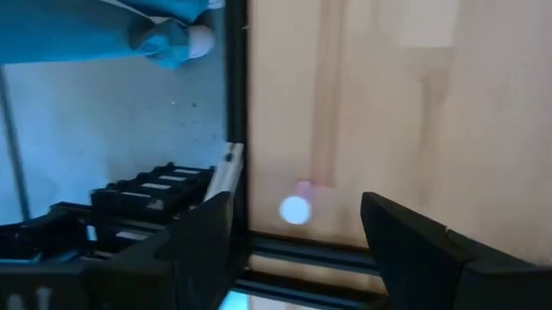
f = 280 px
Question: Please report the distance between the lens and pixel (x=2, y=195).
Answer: 128.6 cm

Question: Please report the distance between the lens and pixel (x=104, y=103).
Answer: 113.0 cm

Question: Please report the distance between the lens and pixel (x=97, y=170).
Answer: 121.2 cm

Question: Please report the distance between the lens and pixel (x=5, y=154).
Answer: 124.7 cm

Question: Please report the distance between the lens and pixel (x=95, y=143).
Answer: 118.4 cm

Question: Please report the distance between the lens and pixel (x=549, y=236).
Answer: 25.7 cm

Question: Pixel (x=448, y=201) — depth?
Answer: 27.4 cm

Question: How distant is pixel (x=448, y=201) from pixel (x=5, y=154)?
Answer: 170.1 cm

